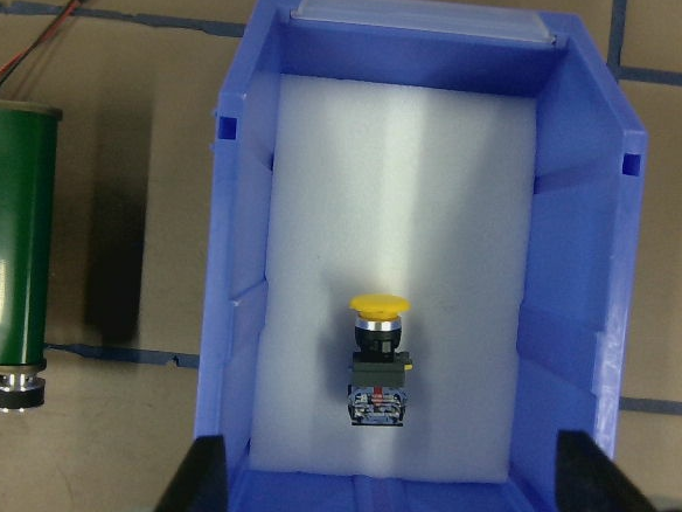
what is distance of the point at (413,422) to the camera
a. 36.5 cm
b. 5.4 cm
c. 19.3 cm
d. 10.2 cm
a. 36.5 cm
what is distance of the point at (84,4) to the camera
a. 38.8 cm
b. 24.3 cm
a. 38.8 cm
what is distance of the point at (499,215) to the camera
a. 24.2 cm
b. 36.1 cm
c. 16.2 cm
b. 36.1 cm
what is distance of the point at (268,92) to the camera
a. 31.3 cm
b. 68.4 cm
a. 31.3 cm
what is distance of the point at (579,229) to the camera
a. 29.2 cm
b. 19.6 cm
a. 29.2 cm
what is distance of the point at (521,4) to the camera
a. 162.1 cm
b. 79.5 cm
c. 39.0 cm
c. 39.0 cm
